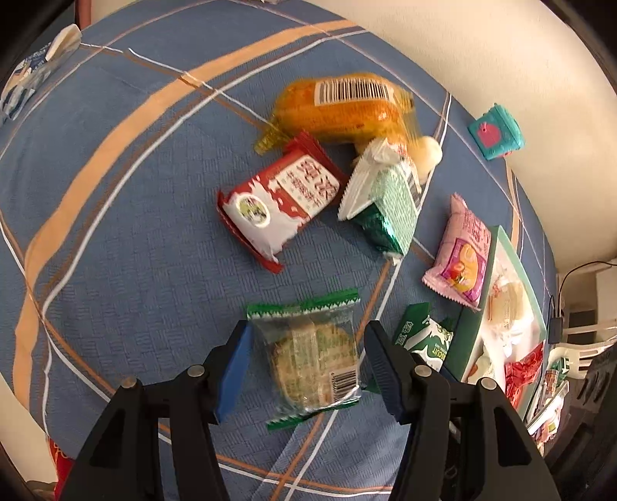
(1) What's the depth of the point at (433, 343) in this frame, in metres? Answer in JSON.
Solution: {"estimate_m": 0.143}
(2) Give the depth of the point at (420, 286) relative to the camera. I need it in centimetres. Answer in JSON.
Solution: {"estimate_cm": 18.0}
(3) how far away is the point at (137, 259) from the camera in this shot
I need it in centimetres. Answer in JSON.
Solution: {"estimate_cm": 11.3}
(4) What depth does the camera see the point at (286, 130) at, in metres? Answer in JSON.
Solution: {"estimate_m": 0.140}
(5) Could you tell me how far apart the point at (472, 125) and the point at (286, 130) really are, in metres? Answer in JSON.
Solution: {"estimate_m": 0.366}
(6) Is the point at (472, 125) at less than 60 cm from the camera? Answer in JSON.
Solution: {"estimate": true}
